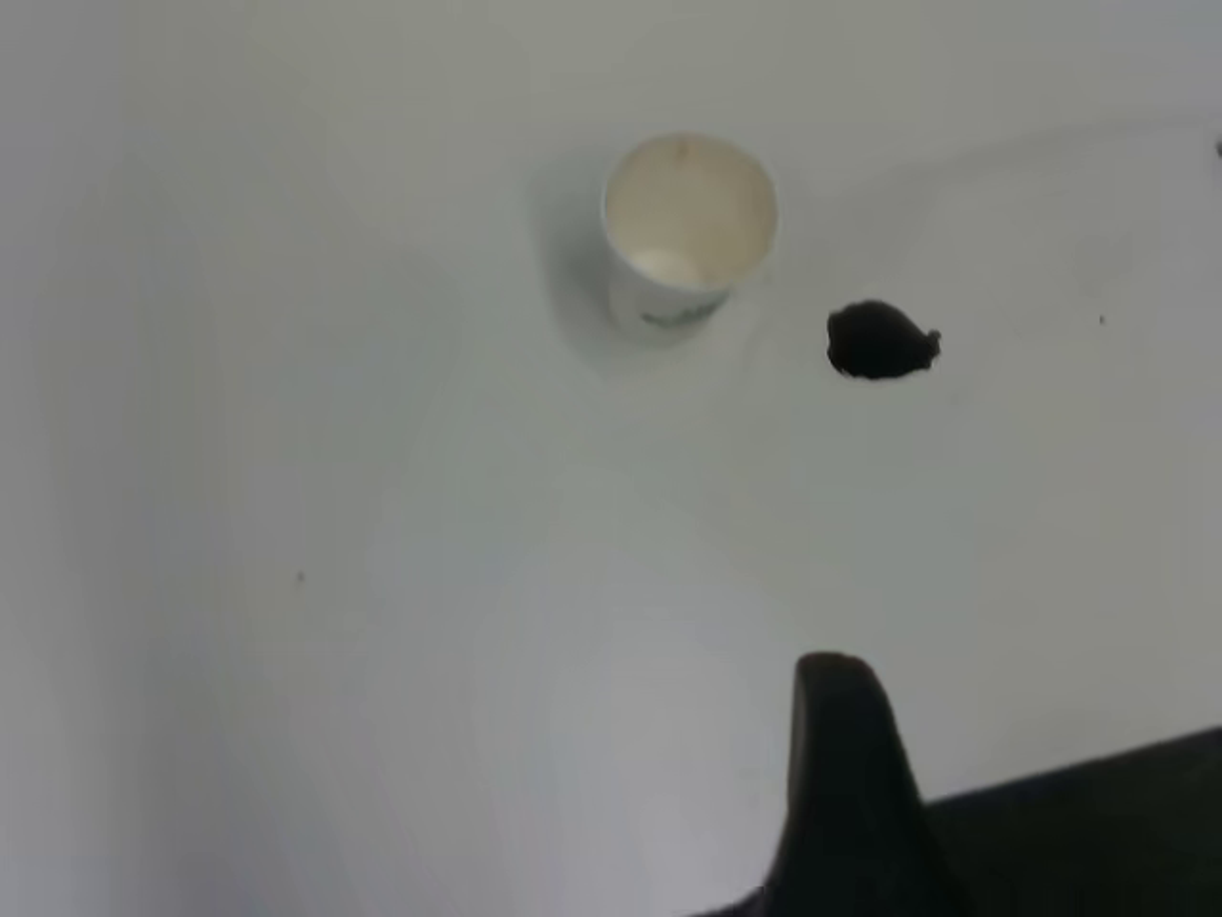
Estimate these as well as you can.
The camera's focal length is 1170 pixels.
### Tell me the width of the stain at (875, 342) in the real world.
47 millimetres

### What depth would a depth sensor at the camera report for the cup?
602 millimetres

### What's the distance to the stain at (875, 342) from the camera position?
686 millimetres

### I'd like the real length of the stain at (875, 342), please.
66 millimetres

